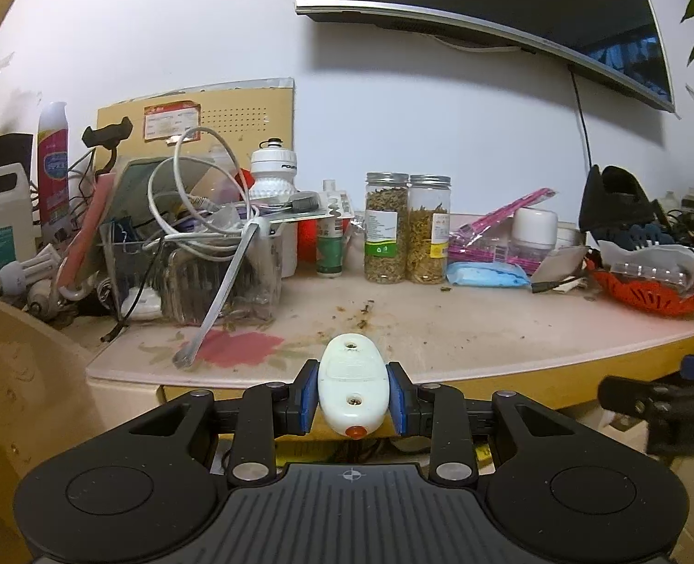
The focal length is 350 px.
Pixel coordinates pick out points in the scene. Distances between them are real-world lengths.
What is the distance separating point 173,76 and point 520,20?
65.3 cm

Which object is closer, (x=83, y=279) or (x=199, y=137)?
(x=83, y=279)

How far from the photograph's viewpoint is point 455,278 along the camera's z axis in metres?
0.459

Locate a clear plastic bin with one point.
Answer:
[192,274]

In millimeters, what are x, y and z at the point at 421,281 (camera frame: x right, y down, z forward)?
(102, 0, 464)

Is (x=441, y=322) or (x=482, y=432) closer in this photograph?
(x=482, y=432)

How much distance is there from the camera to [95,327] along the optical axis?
0.300 m

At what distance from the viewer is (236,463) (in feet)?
0.204

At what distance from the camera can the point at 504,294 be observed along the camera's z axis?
0.421 meters

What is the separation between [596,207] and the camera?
1.309 feet

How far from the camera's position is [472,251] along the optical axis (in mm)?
509

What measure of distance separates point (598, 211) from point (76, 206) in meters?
0.903

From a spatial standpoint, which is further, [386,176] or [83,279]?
[386,176]

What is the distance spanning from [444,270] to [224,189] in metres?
0.327

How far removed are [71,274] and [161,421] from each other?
311mm

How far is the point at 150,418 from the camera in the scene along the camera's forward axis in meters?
0.076

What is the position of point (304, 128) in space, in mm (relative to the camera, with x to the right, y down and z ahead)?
(-75, -271, 564)

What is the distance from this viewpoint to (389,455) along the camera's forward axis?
14.58 inches

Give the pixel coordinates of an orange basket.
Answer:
[650,290]
